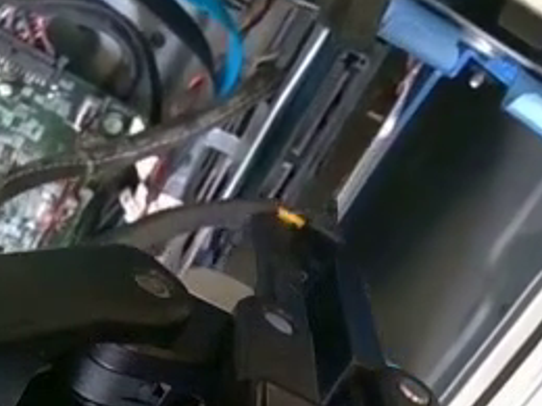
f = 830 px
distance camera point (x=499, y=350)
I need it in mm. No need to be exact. 184 millimetres.
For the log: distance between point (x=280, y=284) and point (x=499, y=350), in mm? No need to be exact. 70 millimetres.
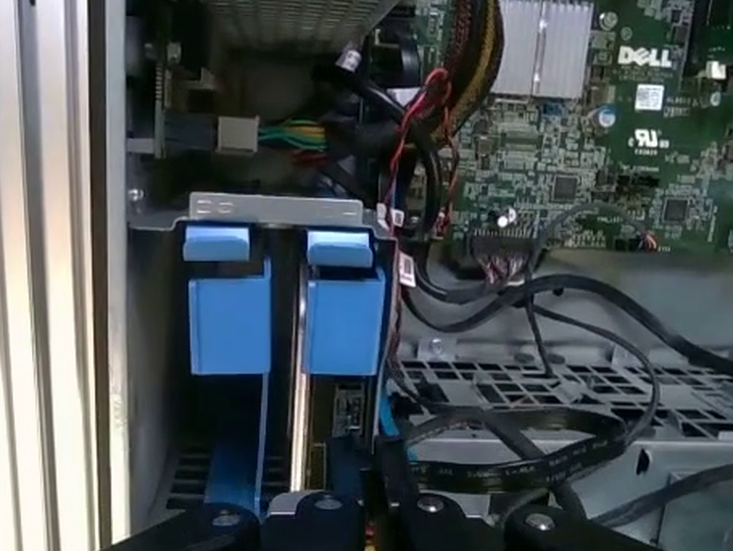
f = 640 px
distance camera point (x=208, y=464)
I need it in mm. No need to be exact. 251 millimetres.
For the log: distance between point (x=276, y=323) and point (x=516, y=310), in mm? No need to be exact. 189 millimetres.
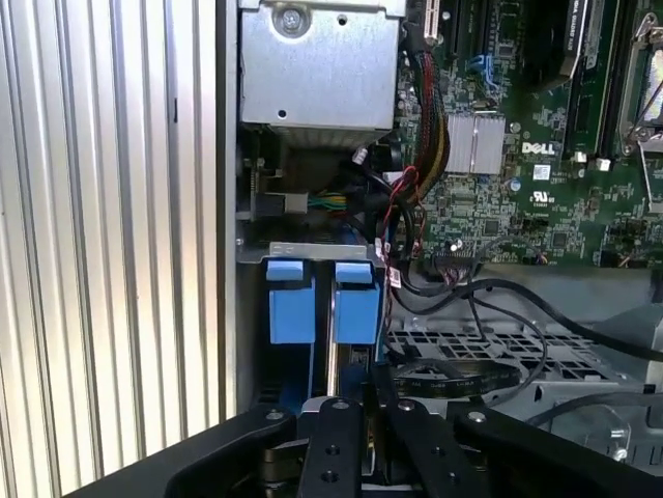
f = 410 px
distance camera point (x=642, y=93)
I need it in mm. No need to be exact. 314 millimetres.
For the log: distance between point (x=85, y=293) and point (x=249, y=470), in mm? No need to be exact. 307 millimetres.
